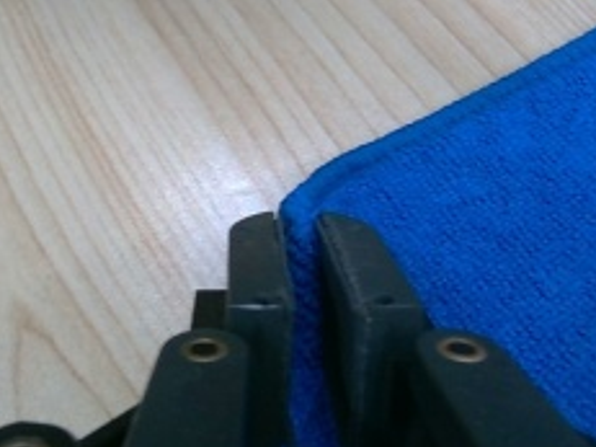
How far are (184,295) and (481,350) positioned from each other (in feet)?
0.205

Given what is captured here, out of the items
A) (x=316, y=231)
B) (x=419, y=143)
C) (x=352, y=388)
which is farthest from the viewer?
(x=419, y=143)

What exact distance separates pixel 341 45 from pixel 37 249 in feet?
0.290

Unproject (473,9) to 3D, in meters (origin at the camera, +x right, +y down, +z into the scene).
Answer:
(0.046, -0.056, 0.151)

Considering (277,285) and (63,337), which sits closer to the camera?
(277,285)

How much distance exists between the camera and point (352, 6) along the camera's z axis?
14.9cm

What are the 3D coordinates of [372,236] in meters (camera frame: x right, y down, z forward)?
(0.012, 0.002, 0.093)

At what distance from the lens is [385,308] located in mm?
75

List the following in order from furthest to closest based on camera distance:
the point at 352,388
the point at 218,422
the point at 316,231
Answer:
the point at 316,231
the point at 352,388
the point at 218,422

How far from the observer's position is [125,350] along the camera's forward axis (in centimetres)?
10.8

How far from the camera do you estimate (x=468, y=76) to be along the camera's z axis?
14.2 centimetres

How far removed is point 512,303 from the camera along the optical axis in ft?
0.315

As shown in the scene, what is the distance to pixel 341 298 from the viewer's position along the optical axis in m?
0.082

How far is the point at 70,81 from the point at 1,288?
0.176ft

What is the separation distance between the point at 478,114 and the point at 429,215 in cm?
4.6

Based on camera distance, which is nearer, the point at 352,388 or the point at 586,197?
the point at 352,388

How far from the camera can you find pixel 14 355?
106 mm

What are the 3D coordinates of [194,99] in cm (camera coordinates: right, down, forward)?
(-2.5, -3.0, 13.4)

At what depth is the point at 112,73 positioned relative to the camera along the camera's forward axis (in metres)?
0.136

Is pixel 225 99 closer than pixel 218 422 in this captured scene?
No

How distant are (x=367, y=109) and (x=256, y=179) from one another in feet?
0.107

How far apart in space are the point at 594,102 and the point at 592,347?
71 millimetres

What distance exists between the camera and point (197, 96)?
134 mm
